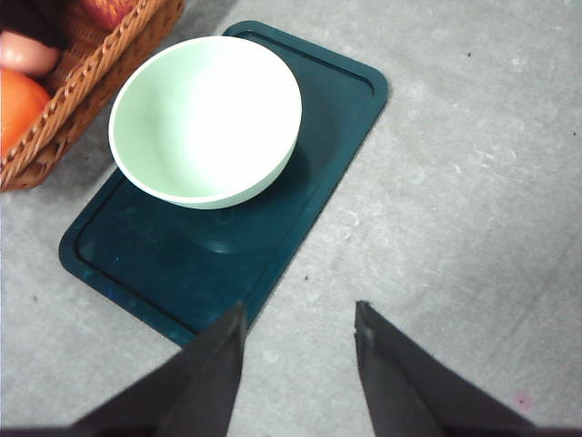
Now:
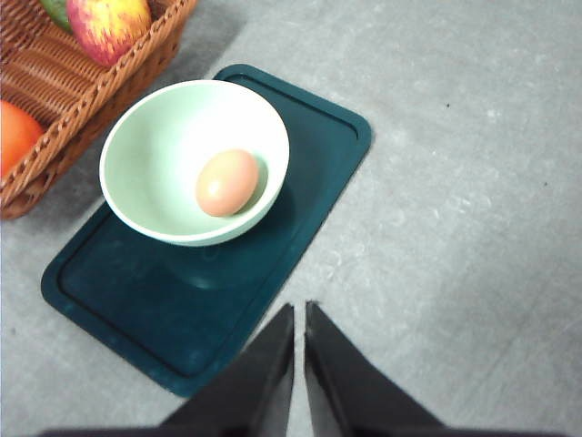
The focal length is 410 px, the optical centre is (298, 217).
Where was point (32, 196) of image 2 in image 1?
[44, 165]
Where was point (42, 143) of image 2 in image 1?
[49, 109]
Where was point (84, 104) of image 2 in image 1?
[89, 68]
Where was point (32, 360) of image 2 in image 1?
[54, 326]
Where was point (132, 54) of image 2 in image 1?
[135, 13]
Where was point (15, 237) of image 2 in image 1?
[30, 206]
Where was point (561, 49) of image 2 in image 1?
out of view
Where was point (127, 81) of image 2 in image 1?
[132, 43]
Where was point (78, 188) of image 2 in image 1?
[90, 156]
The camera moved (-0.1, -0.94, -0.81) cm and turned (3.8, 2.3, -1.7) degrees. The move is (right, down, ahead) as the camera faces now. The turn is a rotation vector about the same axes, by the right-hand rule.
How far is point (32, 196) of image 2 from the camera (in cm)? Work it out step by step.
Same point in image 1: (44, 165)
Lens distortion: small
Without the rotation = (44, 165) rotated by (-3.8, -2.3, 1.7) degrees = (24, 184)
Disparity in y = 184 - 196 = -12 px
Pixels from centre = 184 - 217 = -33 px
Depth = (focal length * move down - pixels from centre * move ahead) / disparity = (410 * (-0.94) - (-33) * (-0.81)) / (-12) = (-385.4 - 26.73) / (-12) = -412.13 / (-12) = 34.3 cm
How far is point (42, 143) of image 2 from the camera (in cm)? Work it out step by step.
Same point in image 1: (49, 109)
Lens distortion: small
Without the rotation = (49, 109) rotated by (-3.8, -2.3, 1.7) degrees = (33, 128)
Disparity in y = 128 - 143 = -15 px
Pixels from centre = 128 - 217 = -89 px
Depth = (focal length * move down - pixels from centre * move ahead) / disparity = (410 * (-0.94) - (-89) * (-0.81)) / (-15) = (-385.4 - 72.09) / (-15) = -457.49 / (-15) = 30.5 cm
